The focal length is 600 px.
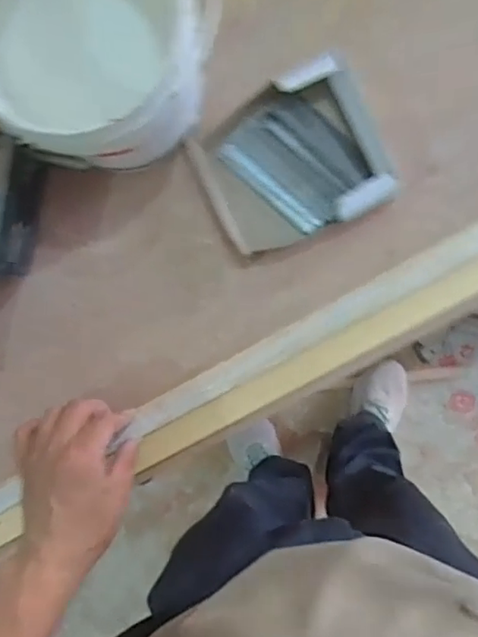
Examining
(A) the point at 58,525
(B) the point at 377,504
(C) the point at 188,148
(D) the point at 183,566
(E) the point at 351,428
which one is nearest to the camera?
(A) the point at 58,525

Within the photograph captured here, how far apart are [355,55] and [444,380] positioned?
0.89m

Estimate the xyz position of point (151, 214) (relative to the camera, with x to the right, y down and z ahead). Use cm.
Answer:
(-7.9, -9.3, 54.1)

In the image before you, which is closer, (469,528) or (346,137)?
(346,137)

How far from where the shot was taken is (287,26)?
1.727 ft

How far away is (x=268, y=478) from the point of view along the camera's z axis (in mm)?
1063

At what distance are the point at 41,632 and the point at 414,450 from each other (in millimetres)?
1001

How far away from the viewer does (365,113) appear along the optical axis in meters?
0.50

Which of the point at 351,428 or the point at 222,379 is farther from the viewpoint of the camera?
the point at 351,428

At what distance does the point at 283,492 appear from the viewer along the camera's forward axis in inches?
40.87

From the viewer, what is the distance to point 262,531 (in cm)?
57.8

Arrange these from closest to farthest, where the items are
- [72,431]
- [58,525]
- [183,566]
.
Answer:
[58,525] < [72,431] < [183,566]

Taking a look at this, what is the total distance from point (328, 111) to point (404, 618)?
38.9 cm

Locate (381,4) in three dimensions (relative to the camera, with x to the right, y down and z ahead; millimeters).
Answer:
(119, -262, 512)

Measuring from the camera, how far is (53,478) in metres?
0.44

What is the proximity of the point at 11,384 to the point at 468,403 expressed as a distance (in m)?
1.00

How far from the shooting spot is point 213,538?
0.64 m

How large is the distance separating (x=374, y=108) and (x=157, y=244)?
221 mm

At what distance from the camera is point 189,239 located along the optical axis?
536 millimetres

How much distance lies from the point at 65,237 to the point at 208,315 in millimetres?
149

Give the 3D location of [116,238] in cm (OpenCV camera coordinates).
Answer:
(-11.2, -7.3, 54.8)

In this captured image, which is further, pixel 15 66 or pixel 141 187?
pixel 141 187

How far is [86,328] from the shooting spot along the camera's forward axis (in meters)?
0.55
